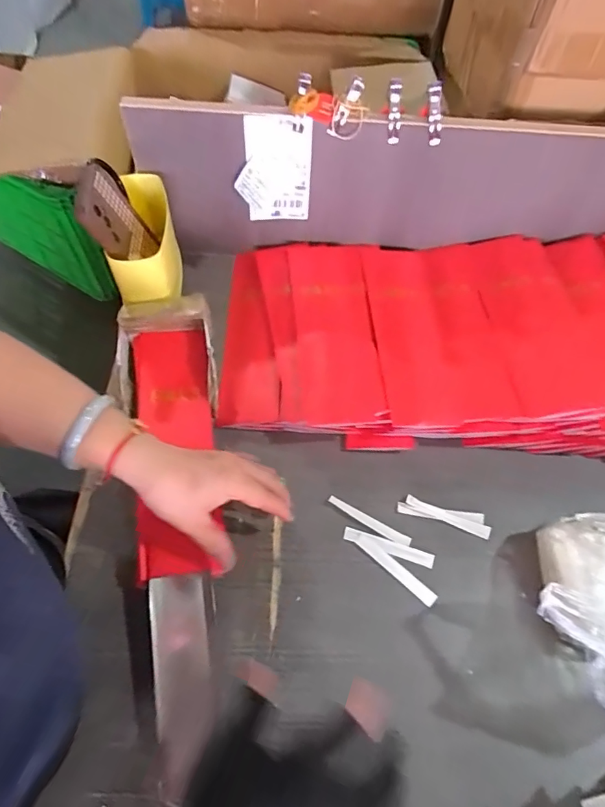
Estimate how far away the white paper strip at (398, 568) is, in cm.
46.8
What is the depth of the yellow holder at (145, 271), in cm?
56.0
